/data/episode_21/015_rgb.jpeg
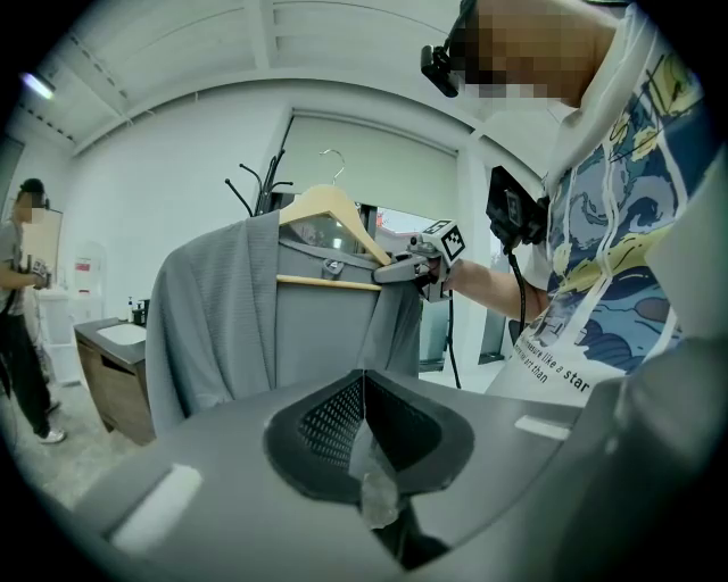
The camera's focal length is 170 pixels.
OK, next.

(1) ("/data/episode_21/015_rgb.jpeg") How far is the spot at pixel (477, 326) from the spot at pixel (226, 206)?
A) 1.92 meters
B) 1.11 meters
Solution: A
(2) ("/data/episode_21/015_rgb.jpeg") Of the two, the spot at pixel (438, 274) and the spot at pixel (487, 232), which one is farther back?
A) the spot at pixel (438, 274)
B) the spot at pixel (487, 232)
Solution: B
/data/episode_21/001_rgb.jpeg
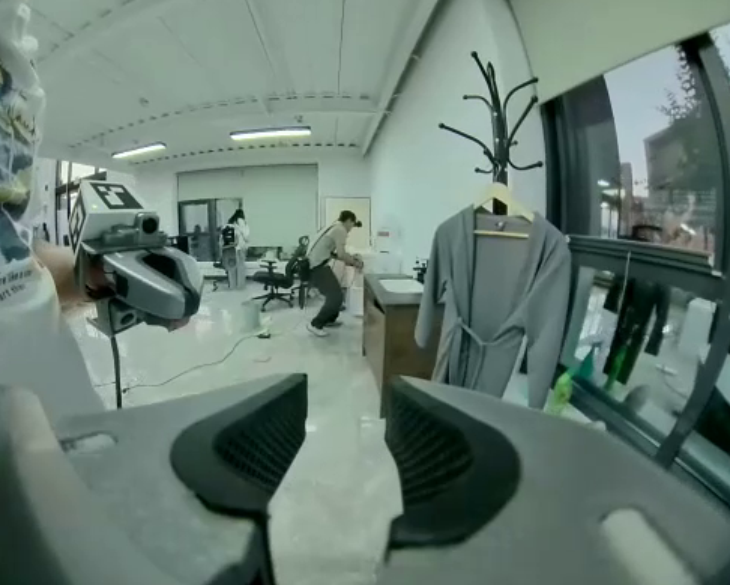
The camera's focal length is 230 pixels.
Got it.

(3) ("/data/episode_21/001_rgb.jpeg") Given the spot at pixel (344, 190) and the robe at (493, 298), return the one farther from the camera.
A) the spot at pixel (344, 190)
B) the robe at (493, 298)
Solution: A
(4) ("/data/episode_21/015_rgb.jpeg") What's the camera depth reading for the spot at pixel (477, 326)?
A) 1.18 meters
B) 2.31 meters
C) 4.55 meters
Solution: A
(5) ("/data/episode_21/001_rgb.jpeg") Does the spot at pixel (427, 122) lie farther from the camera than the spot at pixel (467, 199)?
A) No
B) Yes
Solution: B
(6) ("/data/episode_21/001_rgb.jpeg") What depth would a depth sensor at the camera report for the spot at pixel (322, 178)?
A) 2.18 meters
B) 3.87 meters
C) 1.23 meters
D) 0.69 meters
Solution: B
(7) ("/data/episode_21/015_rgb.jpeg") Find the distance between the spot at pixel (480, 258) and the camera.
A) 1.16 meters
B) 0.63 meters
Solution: A
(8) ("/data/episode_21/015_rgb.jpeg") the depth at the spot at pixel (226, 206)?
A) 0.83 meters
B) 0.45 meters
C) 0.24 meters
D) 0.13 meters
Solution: A
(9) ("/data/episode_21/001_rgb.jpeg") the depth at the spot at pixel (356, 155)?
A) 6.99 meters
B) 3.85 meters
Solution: B
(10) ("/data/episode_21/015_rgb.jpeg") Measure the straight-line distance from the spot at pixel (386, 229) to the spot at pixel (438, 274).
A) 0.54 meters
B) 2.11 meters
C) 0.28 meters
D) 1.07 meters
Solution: D
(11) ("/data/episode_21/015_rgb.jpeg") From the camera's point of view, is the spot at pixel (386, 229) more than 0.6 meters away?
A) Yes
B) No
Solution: A
